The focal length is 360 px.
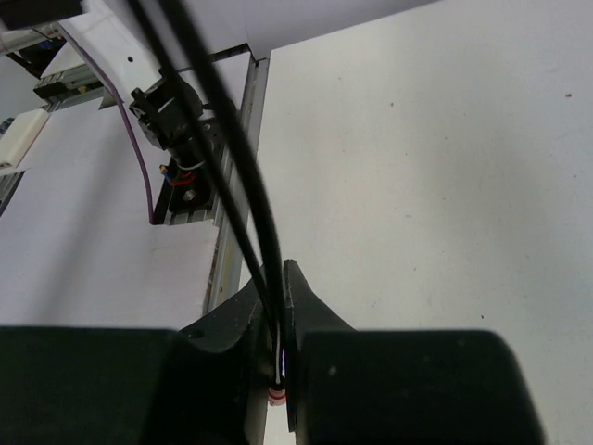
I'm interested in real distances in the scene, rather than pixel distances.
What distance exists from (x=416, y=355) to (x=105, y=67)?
1.658ft

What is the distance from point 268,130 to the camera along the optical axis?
579 millimetres

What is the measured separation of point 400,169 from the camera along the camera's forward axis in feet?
1.480

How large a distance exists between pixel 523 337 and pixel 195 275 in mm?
358

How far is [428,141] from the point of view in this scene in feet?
1.518

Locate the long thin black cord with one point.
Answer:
[245,165]

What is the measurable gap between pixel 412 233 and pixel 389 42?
0.384 meters

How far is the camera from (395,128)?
49.4 cm

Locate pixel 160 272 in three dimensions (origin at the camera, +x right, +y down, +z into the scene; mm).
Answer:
(-181, 59, 481)

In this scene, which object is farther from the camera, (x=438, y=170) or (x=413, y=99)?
(x=413, y=99)

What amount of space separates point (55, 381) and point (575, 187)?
1.506ft

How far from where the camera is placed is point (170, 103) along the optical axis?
466 mm

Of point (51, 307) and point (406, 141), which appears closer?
point (406, 141)

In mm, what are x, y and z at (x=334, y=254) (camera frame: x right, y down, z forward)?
(43, 30, 414)

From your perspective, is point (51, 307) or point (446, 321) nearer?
point (446, 321)

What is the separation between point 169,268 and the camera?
480mm

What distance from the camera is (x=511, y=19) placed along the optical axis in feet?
1.779

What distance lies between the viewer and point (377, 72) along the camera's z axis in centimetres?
57.3
